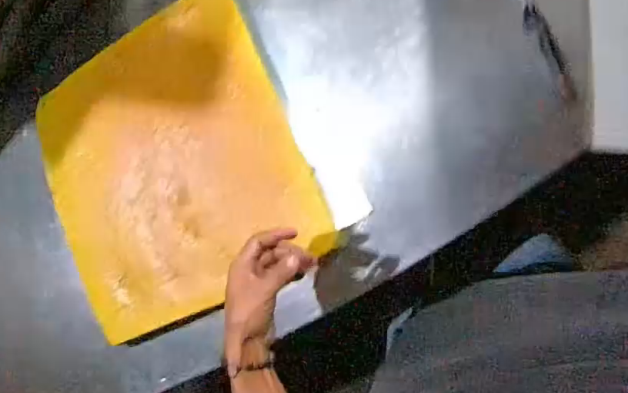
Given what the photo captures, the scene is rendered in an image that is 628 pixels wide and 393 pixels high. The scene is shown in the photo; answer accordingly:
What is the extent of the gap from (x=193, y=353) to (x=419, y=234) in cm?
38.4

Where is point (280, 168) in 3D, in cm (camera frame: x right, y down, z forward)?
(-4.3, -3.6, 60.8)

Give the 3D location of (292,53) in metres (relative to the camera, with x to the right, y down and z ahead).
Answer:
(-0.034, -0.202, 0.660)

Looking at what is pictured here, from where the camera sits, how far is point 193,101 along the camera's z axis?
0.639m

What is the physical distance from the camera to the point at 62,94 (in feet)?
2.299

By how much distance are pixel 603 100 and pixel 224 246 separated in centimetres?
53.5

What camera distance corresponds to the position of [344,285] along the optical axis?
61.9 cm

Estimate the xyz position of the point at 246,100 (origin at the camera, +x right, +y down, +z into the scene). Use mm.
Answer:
(-91, -125, 620)

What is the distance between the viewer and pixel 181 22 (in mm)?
649

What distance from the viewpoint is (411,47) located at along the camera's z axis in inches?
23.68

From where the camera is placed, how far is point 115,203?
666 mm

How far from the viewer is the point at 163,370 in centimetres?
68.6

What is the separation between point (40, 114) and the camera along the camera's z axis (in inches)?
27.95

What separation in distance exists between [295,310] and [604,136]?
1.543 ft

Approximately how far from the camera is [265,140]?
0.614 meters

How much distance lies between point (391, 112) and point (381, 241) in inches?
6.66
